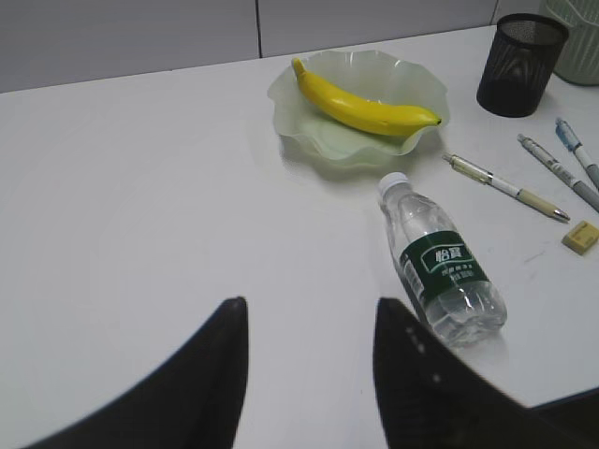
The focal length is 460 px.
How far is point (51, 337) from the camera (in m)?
0.382
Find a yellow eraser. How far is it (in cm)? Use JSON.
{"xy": [583, 236], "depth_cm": 43.8}
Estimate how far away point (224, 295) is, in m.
0.408
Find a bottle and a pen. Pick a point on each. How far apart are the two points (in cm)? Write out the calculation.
Bottle: pixel (462, 306), depth ≈ 34.1 cm
Pen: pixel (464, 167), depth ≈ 51.6 cm
Gap across the image ≈ 13.4 cm
Depth gap = 51.6 − 34.1 = 17.5 cm
Straight-line distance = √(gap across the image² + depth gap²) = √(13.4² + 17.5²) = 22.0 cm
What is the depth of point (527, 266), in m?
0.428
